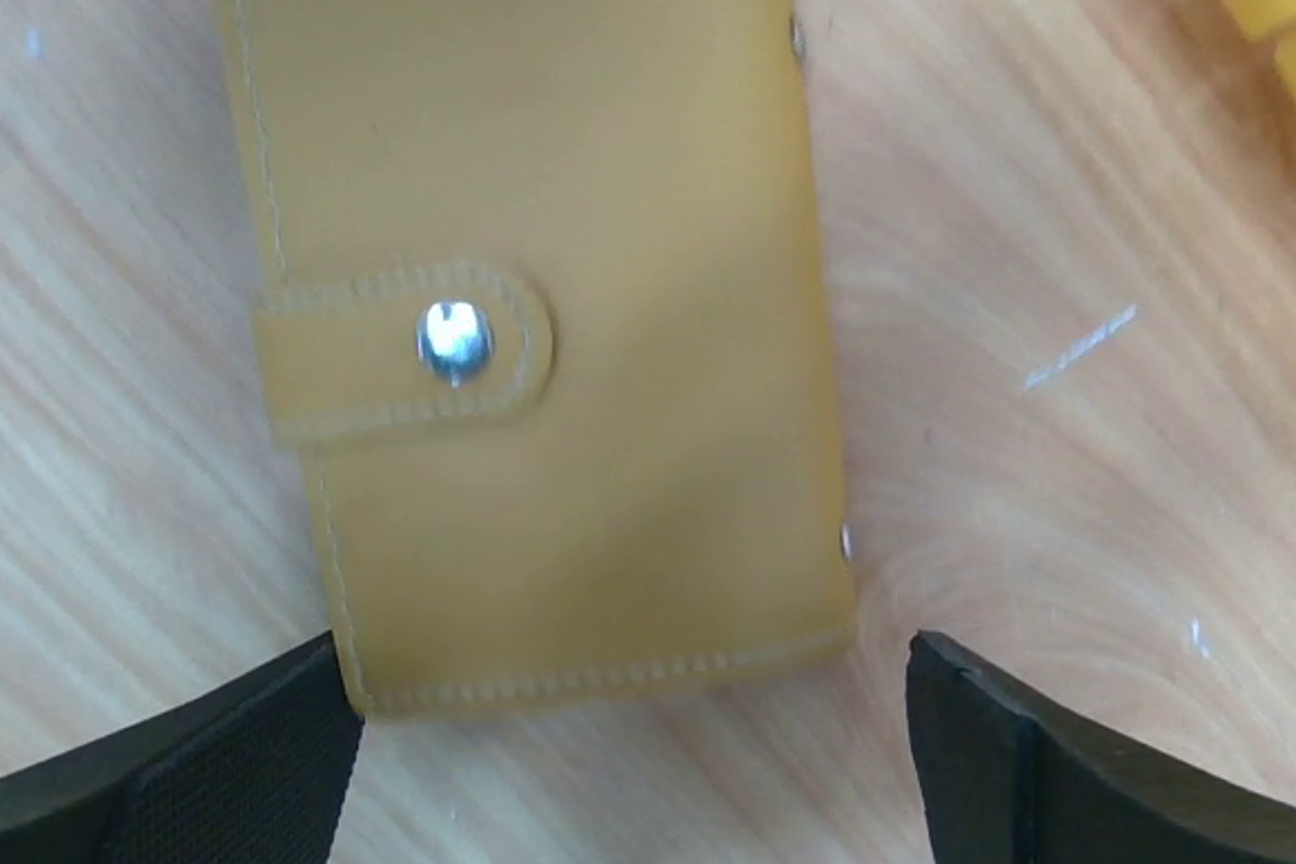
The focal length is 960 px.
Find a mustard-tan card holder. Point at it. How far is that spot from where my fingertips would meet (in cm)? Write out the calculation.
Where the fingertips would meet: pixel (636, 655), depth: about 14.9 cm
Mustard-tan card holder: pixel (542, 321), depth: about 12.0 cm
Ahead = object depth - fingertip depth = 12.0 - 14.9 = -2.9 cm
Right of the fingertips: about -1.1 cm
Down from the fingertips: about -4.5 cm
Distance = sqrt(ahead^2 + right^2 + down^2) = sqrt((-2.9)^2 + (-1.1)^2 + (-4.5)^2) = 5.5 cm
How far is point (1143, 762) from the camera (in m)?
0.094
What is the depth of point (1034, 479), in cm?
15.9
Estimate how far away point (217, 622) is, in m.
0.151
